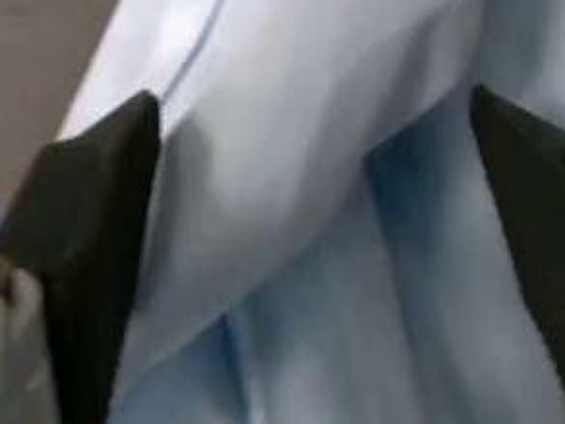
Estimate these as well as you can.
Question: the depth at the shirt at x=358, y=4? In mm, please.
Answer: 144 mm.

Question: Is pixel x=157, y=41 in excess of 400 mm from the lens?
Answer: No.

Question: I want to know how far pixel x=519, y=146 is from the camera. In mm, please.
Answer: 122 mm.

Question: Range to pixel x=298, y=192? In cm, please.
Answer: 14.2 cm.

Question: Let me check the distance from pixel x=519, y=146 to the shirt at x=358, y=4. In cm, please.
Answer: 4.4 cm.

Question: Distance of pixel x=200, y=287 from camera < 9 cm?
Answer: No.

